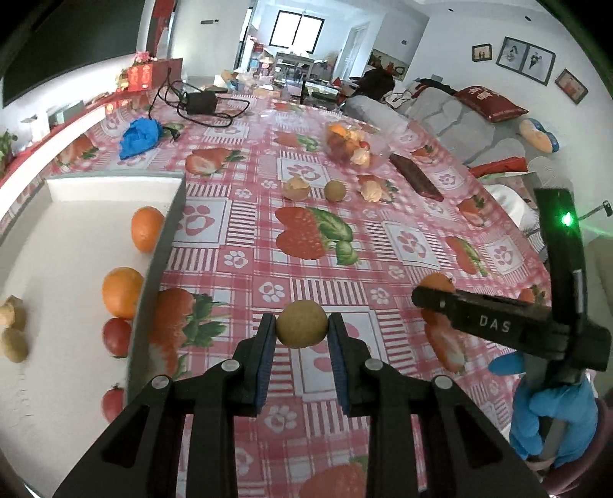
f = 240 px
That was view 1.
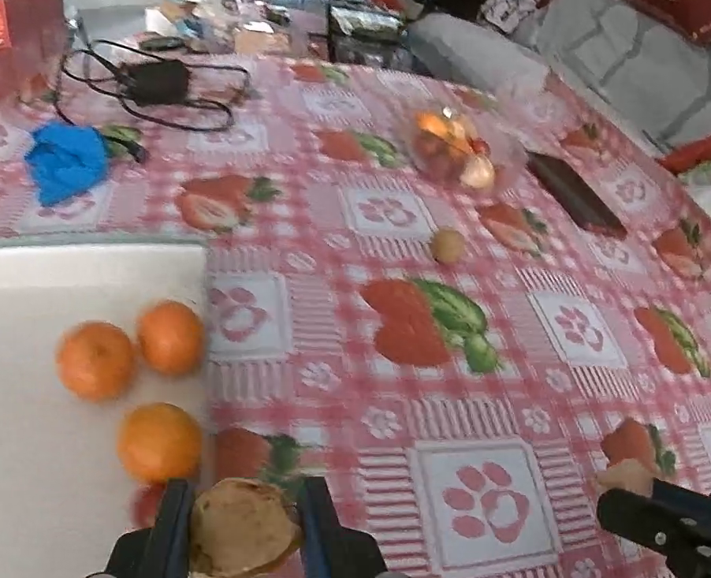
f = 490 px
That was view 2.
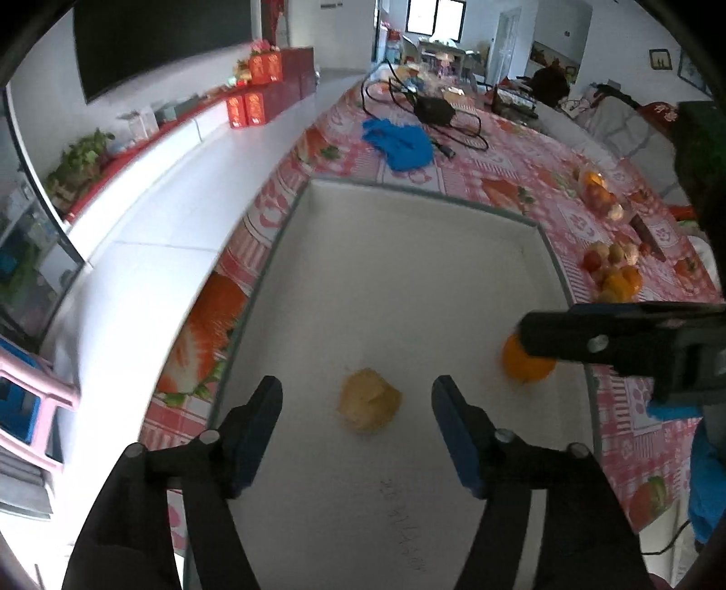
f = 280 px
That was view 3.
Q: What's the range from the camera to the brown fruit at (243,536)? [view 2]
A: The camera's distance to the brown fruit at (243,536) comes out to 100 mm.
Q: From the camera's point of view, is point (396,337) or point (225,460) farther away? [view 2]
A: Measured from the camera, the farther of point (225,460) and point (396,337) is point (396,337).
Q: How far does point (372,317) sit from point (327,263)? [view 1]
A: Point (372,317) lies at a distance from point (327,263) of about 63 mm.
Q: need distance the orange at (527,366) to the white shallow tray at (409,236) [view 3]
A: Measured in 3D, the distance from the orange at (527,366) to the white shallow tray at (409,236) is 136 mm.
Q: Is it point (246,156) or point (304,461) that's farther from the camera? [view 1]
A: Ranking point (246,156) and point (304,461) by depth, the farther comes out as point (246,156).
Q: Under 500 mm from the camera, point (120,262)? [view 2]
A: Yes
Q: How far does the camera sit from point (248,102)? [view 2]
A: Relative to the camera, point (248,102) sits at a depth of 526 mm.
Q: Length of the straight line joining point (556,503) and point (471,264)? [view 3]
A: Point (471,264) lies at a distance from point (556,503) of about 188 mm.
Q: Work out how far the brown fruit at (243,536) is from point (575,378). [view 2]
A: The 3D distance between the brown fruit at (243,536) and point (575,378) comes to 258 mm.
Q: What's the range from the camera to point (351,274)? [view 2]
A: Along the camera's viewing axis, point (351,274) is 317 mm out.
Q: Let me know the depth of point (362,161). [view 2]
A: Point (362,161) is at a depth of 451 mm.
